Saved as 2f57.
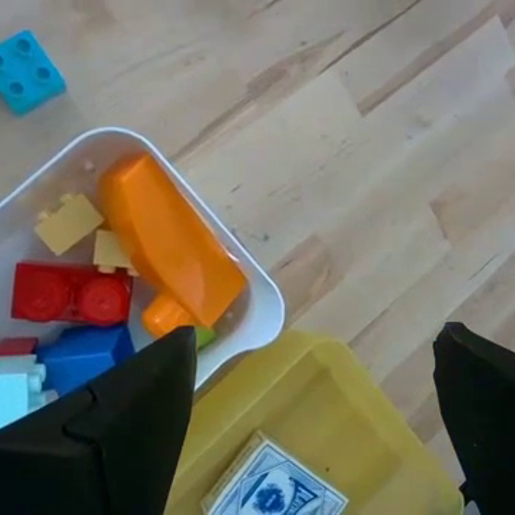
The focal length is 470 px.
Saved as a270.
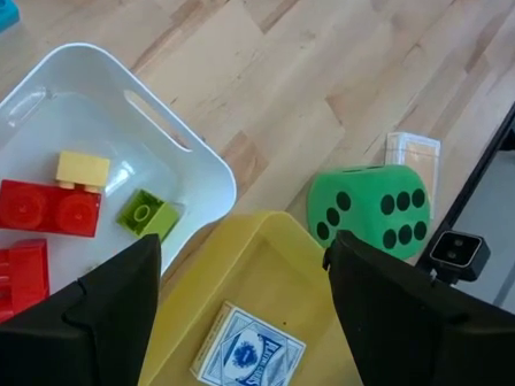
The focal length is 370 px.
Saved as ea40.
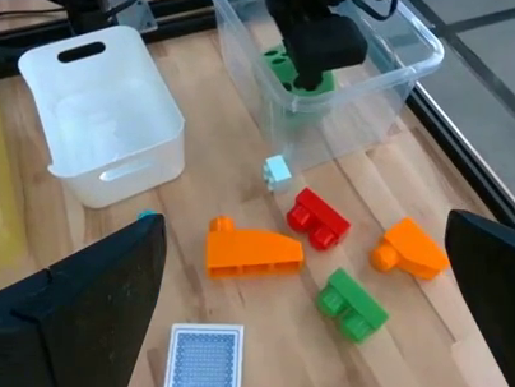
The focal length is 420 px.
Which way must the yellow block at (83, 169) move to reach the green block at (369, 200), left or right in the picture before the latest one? right
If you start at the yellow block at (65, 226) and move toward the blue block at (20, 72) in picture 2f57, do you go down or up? up
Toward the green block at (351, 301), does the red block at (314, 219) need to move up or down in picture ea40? down
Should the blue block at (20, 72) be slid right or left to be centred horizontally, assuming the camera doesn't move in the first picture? right
